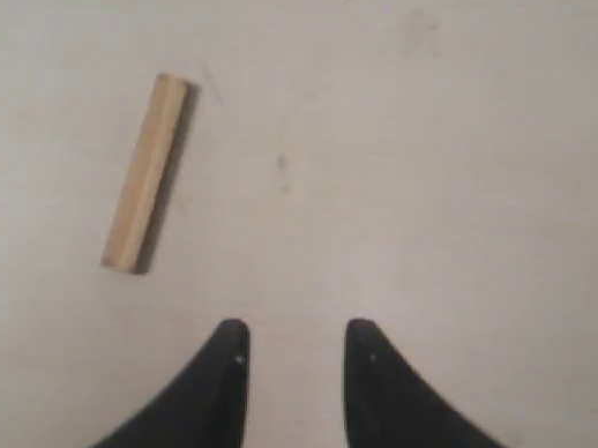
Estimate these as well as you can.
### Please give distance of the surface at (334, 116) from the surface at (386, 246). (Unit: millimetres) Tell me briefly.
Just about 77 millimeters.

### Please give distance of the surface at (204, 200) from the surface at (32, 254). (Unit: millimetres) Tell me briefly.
Just about 91 millimeters.

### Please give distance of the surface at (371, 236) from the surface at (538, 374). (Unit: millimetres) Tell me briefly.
Just about 109 millimeters.

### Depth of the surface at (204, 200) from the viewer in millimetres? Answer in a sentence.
Its depth is about 302 millimeters.

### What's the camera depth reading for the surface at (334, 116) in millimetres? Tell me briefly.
About 312 millimeters from the camera.

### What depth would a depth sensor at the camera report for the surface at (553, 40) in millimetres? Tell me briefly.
Roughly 323 millimeters from the viewpoint.

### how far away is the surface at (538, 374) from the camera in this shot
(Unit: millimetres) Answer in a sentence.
It's 292 millimeters away.

